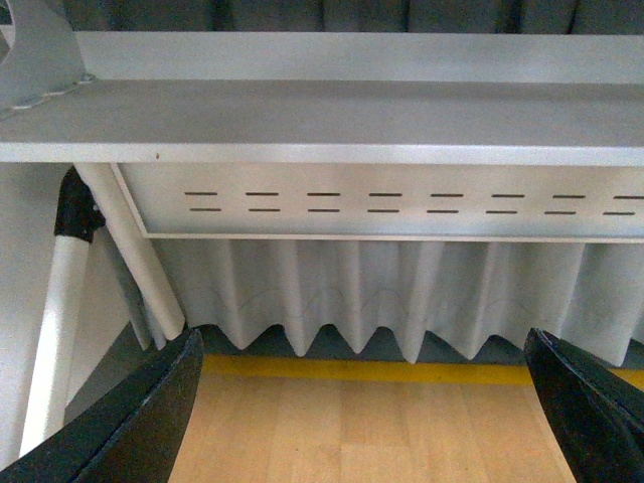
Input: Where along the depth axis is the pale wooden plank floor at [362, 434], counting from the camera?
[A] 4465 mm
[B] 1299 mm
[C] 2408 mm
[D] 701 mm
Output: [D] 701 mm
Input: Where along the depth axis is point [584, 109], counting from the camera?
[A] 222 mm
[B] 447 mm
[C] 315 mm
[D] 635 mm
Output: [B] 447 mm
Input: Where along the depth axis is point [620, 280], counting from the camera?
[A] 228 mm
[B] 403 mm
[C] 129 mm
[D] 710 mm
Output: [D] 710 mm
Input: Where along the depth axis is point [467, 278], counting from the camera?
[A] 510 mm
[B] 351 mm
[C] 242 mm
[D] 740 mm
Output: [D] 740 mm
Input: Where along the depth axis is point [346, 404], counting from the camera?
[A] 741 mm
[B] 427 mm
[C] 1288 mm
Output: [A] 741 mm
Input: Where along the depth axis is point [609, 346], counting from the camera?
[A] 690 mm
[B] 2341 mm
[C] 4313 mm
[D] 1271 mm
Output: [A] 690 mm
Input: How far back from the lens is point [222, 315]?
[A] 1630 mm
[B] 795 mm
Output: [B] 795 mm
